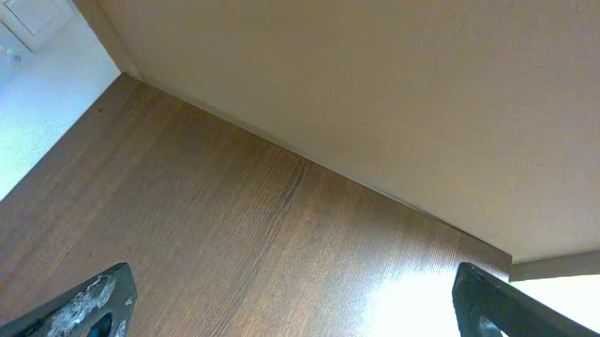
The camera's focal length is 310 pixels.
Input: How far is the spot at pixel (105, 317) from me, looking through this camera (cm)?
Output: 7.3 centimeters
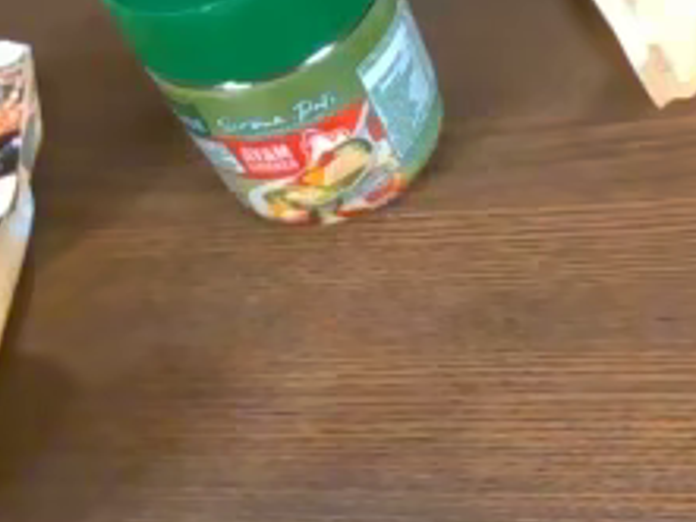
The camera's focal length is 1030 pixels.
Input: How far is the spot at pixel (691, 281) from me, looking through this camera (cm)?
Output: 24.2 centimeters
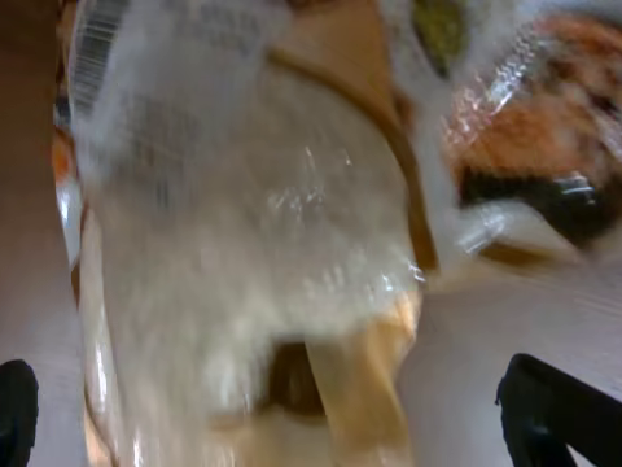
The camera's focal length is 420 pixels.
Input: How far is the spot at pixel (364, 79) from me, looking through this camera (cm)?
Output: 6.5 centimeters
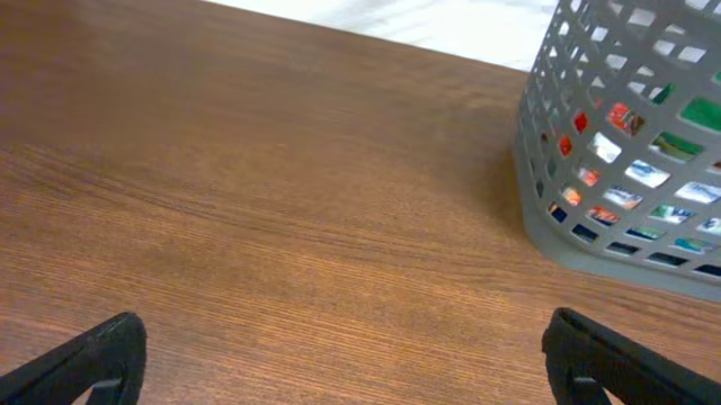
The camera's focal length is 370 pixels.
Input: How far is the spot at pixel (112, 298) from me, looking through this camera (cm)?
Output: 24.6 centimeters
